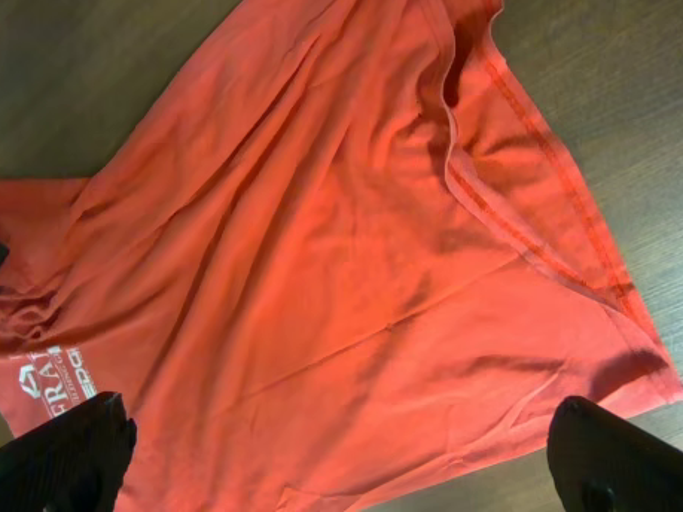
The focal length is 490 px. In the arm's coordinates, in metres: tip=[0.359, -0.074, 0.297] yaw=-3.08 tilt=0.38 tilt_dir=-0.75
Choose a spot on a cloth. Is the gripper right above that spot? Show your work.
Cloth: pixel (325, 273)
Where the gripper would land: (442, 229)
Offset right in the image ~ -0.097 m
Offset up in the image ~ -0.042 m
Image right, in the arm's axes = (cos(yaw), sin(yaw)) = (cos(-3.08), sin(-3.08)) = (-0.998, -0.062)
Image up, in the arm's axes = (-sin(yaw), cos(yaw)) = (0.062, -0.998)
Move = offset right * image right + offset up * image up = -0.097 * (-0.998, -0.062) + (-0.042) * (0.062, -0.998) = (0.094, 0.048) m
Goal = tip + move = (0.359, -0.074) + (0.094, 0.048) = (0.453, -0.026) m
Distance to move = sqrt(0.094**2 + 0.048**2) = 0.106 m
Lined up (within 0.02 m)? 0.106 >= 0.02, so no
